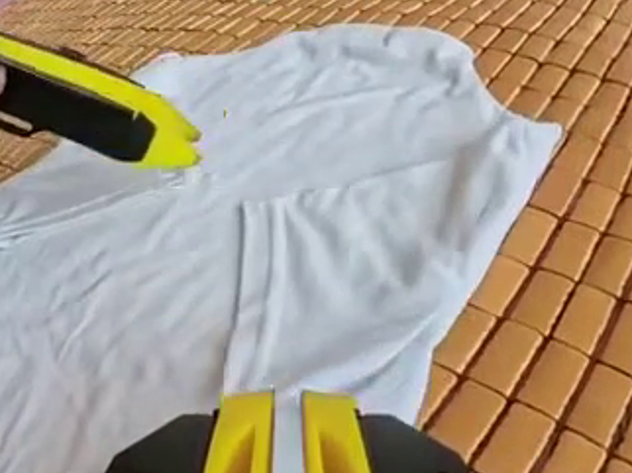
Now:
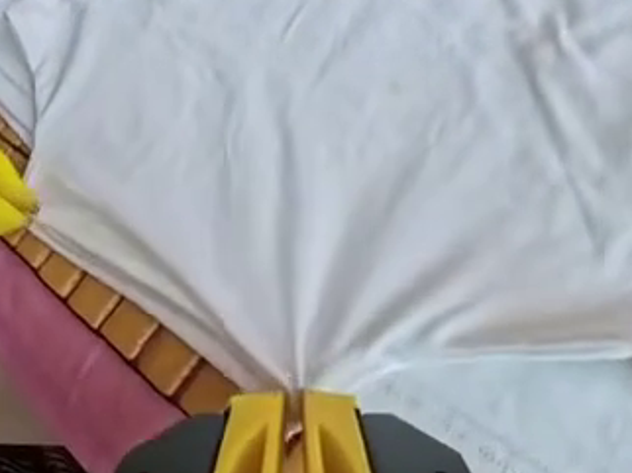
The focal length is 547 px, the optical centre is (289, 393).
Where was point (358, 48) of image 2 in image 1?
[26, 464]
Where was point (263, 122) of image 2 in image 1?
out of view
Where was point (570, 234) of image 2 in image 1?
out of view
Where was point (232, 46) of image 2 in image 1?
out of view
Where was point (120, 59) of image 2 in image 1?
out of view
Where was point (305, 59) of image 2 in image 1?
out of view
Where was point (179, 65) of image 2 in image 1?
out of view
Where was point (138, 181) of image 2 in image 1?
out of view
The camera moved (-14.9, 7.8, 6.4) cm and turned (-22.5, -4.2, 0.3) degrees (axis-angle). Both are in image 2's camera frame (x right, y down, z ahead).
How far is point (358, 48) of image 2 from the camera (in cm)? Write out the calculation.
In image 1: (26, 464)
Lens distortion: too large to triangulate
Estimated depth ≈ 20.9 cm
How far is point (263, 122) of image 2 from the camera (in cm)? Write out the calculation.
In image 1: out of view, so can't triangulate
Estimated depth ≈ 21.6 cm
